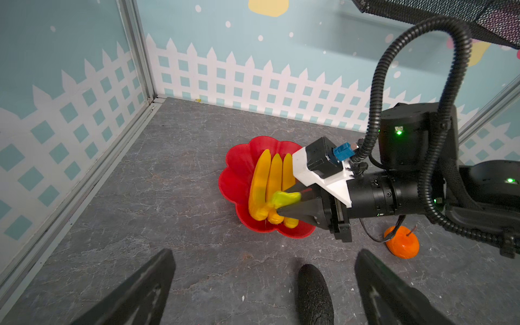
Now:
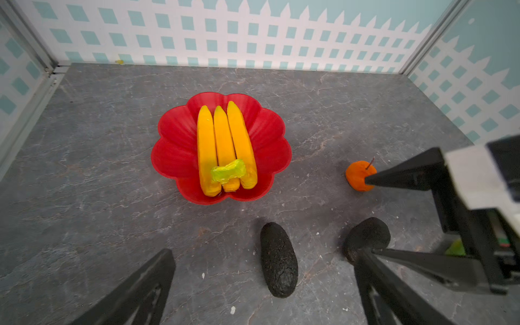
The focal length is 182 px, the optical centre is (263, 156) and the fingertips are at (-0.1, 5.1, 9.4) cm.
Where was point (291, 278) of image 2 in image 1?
[328, 324]
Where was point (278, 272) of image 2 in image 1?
[315, 314]
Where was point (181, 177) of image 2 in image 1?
[237, 202]
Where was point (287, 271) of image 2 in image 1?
[324, 316]
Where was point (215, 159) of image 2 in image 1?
[265, 193]
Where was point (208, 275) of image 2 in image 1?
[247, 300]
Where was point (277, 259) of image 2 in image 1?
[315, 301]
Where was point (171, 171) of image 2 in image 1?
[230, 196]
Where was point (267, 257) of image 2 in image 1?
[305, 297]
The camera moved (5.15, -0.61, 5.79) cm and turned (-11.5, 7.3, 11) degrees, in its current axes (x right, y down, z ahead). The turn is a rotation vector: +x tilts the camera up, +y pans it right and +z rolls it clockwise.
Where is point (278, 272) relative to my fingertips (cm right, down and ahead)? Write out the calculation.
Same point in image 1: (315, 314)
Lens distortion: small
Without the rotation = (315, 314) rotated by (11.5, -7.3, -11) degrees = (307, 247)
Parallax in x = 307 - 278 = 29 px
Pixels from centre = 307 - 263 = 44 px
Depth = (focal length · move right - pixels from centre · move ahead) / parallax = (182 · 5.15 - 44 · 5.79) / 29 = (937.3 - 254.76) / 29 = 682.54 / 29 = 23.5 cm
Right of the camera ≈ 1.9 cm
Down from the camera ≈ 14.0 cm
Offset = (right, down, depth) - fingertips = (1.9, 14.0, 23.5) - (-0.1, 5.1, 9.4) = (2.0, 8.9, 14.1) cm
Between the fingers? no
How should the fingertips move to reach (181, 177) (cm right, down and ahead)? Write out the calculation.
Same point in image 1: (237, 202)
Lens distortion: small
Without the rotation = (237, 202) rotated by (11.5, -7.3, -11) degrees = (220, 172)
Parallax in x = 220 - 181 = 39 px
Pixels from centre = 220 - 263 = -43 px
Depth = (focal length · move right - pixels from centre · move ahead) / parallax = (182 · 5.15 - (-43) · 5.79) / 39 = (937.3 - (-248.97)) / 39 = 1186.27 / 39 = 30.4 cm
Right of the camera ≈ -13.7 cm
Down from the camera ≈ 3.3 cm
Offset = (right, down, depth) - fingertips = (-13.7, 3.3, 30.4) - (-0.1, 5.1, 9.4) = (-13.6, -1.8, 21.0) cm
Between the fingers? no
